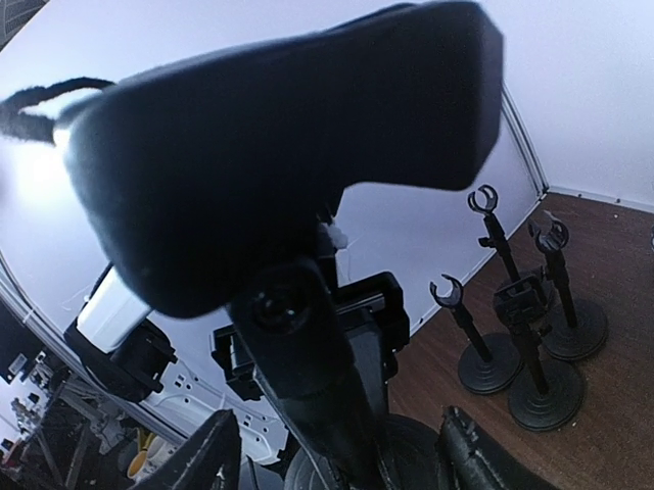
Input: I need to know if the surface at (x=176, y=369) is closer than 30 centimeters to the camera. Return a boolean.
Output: false
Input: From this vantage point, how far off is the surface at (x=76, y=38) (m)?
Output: 0.400 meters
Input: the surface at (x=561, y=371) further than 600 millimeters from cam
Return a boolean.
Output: false
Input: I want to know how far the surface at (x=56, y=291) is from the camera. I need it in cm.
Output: 48.7 centimeters
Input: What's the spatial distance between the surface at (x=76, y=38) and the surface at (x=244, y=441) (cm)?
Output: 68.7 centimeters
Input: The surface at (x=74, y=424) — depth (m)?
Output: 2.454 meters
